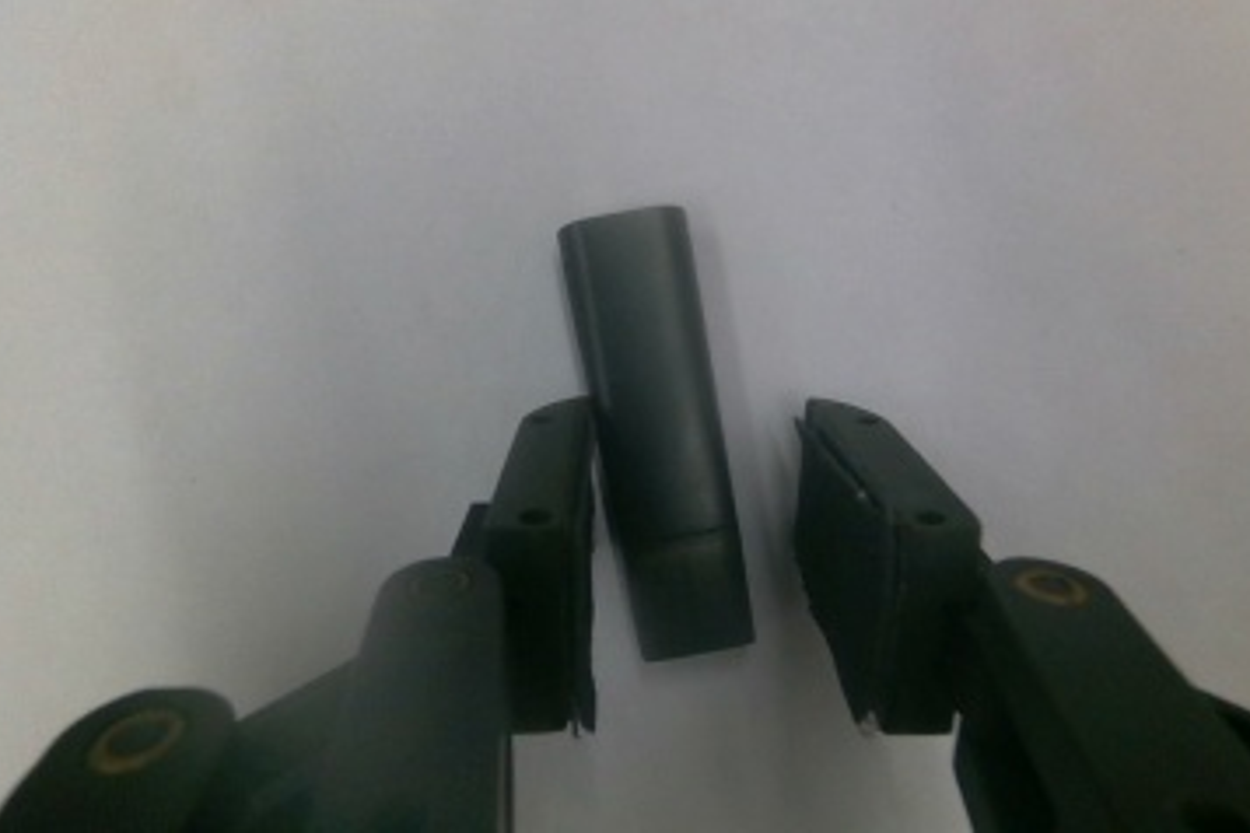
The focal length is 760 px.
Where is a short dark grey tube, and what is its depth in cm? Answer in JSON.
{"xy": [628, 250], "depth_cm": 9.0}
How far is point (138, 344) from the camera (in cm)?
11.6
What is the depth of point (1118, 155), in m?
0.11
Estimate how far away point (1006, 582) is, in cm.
6.5
